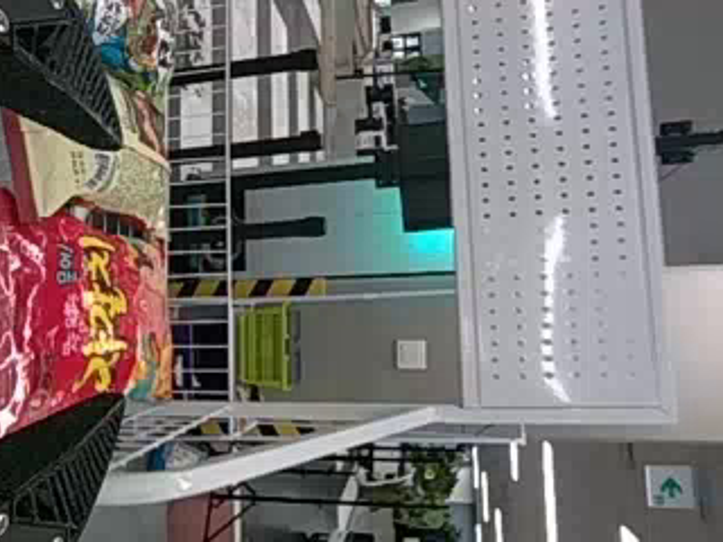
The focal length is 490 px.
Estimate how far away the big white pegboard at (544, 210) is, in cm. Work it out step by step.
Real size ≈ 19.7 cm
Opposite edges: (454, 216), (657, 203)
Size in pixels = √((657 − 454)² + (216 − 203)²) = 203 px
Depth = focal length × real size / size in pixels = 490 × 19.7 / 203 = 47.6 cm
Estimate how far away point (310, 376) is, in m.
2.169
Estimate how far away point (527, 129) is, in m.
0.518
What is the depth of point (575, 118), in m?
0.511
